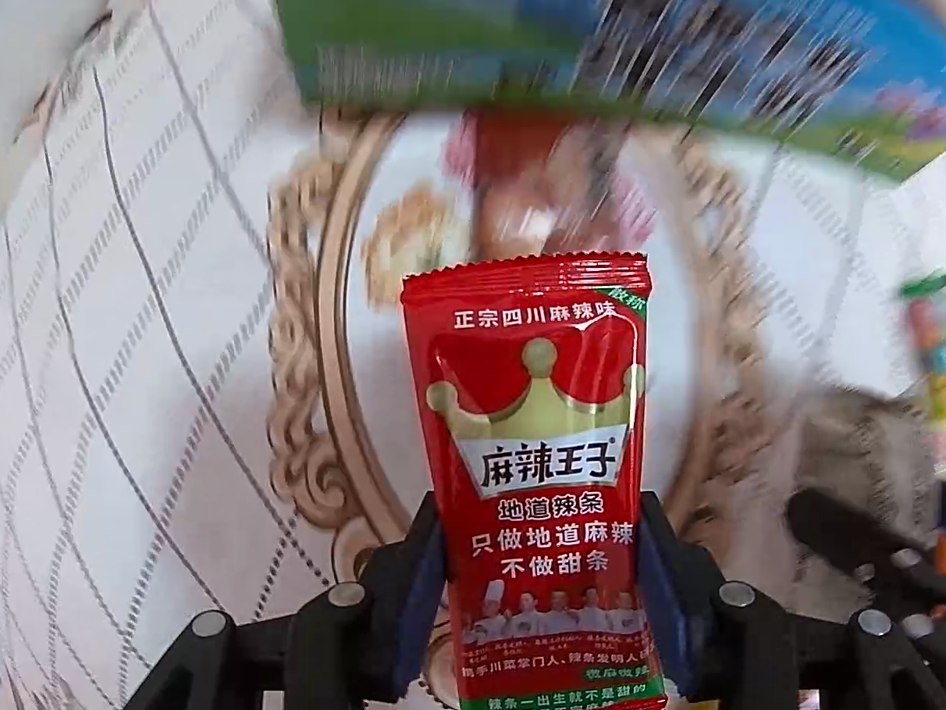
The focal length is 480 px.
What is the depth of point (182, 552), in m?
0.156
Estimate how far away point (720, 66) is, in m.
0.165
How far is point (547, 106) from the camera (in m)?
0.194
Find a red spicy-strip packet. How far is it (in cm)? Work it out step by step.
Position in the image: (527, 356)
Edges: (440, 514), (638, 486)
Apparent span = √((638 - 440)² + (514 - 486)²) = 200 px
Real span ≈ 4.8 cm
Depth = focal length × real span / apparent span = 480 × 4.8 / 200 = 11.5 cm
